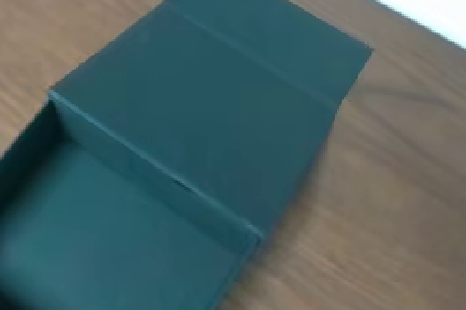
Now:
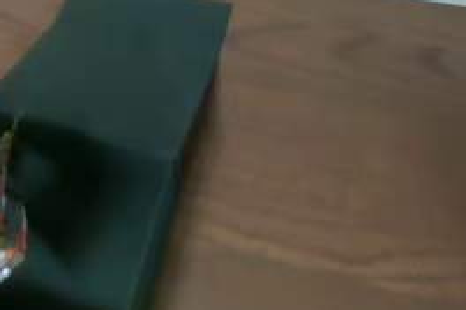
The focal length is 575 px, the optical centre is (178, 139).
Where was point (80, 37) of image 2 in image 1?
[187, 32]
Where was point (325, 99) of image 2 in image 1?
[444, 203]
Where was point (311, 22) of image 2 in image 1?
[456, 102]
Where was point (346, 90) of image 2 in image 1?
out of view
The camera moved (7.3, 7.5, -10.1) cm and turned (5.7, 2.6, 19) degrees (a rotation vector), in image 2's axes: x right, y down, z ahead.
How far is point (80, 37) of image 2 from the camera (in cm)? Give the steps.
Same point in image 1: (187, 32)
Lens distortion: small
Without the rotation = (187, 32) rotated by (-5.7, -2.6, -19) degrees = (136, 96)
Parallax in y = 96 − 37 = 59 px
Pixels from centre = 96 − 139 = -43 px
Depth = (focal length × move down − pixels from centre × move ahead) / parallax = (575 × 7.5 − (-43) × (-10.1)) / 59 = (4312.5 − 434.3) / 59 = 3878.2 / 59 = 65.7 cm
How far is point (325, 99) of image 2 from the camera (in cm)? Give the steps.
Same point in image 1: (444, 203)
Lens distortion: small
Without the rotation = (444, 203) rotated by (-5.7, -2.6, -19) degrees = (431, 173)
Parallax in x = 431 − 325 = 106 px
Pixels from centre = 431 − 178 = 253 px
Depth = (focal length × move right − pixels from centre × move ahead) / parallax = (575 × 7.3 − 253 × (-10.1)) / 106 = (4197.5 − (-2555.3)) / 106 = 6752.8 / 106 = 63.7 cm
